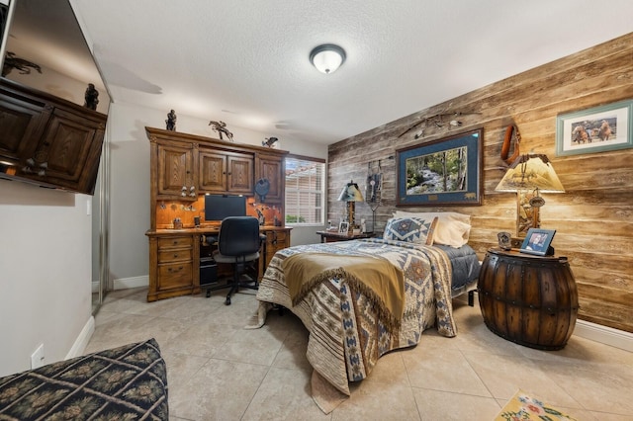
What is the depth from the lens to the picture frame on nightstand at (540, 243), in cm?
189.0
